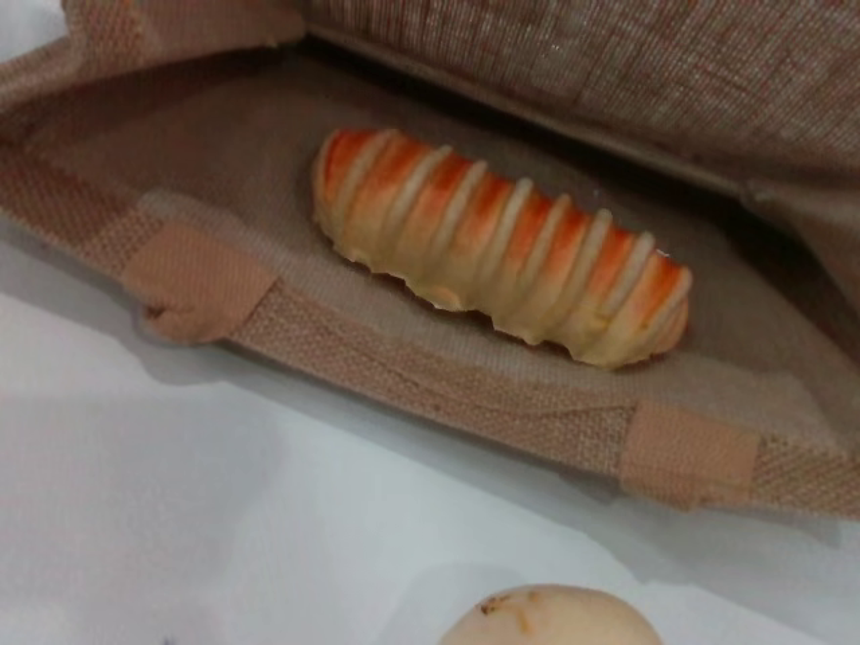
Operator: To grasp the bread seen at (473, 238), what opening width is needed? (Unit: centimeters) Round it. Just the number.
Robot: 5
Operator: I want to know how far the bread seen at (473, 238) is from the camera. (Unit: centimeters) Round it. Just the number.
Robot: 27
